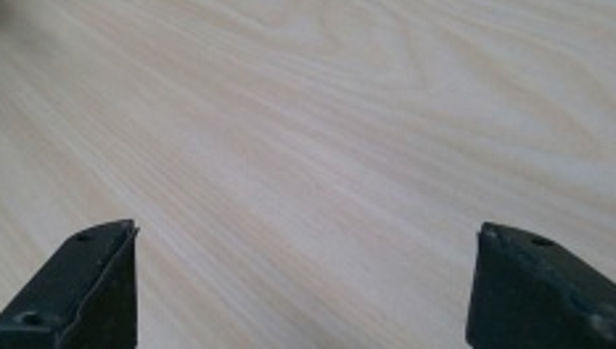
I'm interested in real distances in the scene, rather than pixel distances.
The segment joining pixel (83, 43) and pixel (27, 337) has a length of 22.9 centimeters.
The segment joining pixel (421, 14) and pixel (331, 271) has a length of 10.7 centimeters.
The segment joining pixel (559, 107) and pixel (582, 154) has a length of 1.9 centimeters.
In this image, the depth of pixel (27, 337) is roughly 6.2 centimeters.
The camera's distance to pixel (582, 154) comes out to 16.9 centimeters.
When pixel (524, 128) and pixel (421, 14) are compared by camera distance, the farther is pixel (421, 14).
